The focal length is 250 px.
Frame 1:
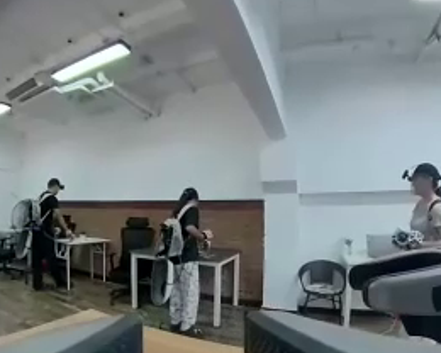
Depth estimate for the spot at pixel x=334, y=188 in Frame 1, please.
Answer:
about 2.97 m
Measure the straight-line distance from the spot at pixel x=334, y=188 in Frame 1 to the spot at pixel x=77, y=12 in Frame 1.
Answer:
about 3.61 m
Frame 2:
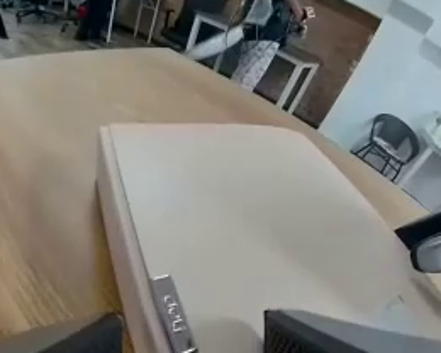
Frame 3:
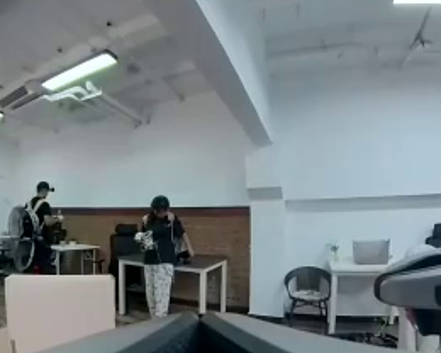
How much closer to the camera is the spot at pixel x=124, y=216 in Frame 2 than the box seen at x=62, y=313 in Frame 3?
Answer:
0.33 m
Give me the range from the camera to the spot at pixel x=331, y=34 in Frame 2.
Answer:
about 2.49 m
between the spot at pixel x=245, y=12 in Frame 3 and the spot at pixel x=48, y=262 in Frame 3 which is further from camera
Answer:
the spot at pixel x=48, y=262 in Frame 3
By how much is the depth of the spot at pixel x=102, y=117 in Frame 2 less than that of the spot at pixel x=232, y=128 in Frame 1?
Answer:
3.17 m
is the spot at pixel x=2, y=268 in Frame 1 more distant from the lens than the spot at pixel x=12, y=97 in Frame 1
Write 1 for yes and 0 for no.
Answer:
1
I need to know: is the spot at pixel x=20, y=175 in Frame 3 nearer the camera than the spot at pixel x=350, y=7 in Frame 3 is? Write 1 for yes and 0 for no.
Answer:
0
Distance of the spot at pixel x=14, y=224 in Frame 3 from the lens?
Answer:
about 4.46 m
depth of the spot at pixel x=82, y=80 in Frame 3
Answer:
about 2.93 m
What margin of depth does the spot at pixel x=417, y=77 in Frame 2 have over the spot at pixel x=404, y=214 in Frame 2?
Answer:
about 1.73 m
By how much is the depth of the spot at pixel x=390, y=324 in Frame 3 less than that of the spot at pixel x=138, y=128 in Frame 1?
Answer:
1.58 m
